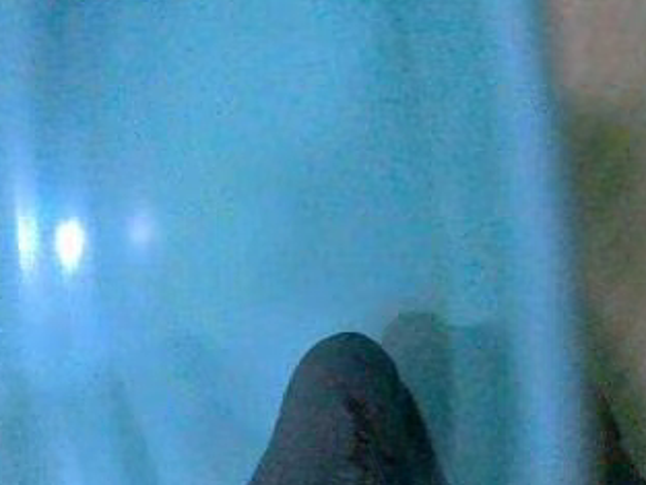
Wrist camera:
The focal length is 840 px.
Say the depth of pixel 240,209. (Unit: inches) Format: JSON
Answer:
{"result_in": 5.4}
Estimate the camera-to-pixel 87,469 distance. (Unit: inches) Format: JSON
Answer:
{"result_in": 7.9}
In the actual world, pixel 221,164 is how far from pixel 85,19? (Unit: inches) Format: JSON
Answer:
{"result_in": 2.4}
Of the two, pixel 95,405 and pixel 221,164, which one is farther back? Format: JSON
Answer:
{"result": "pixel 95,405"}
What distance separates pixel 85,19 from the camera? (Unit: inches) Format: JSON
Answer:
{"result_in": 7.1}
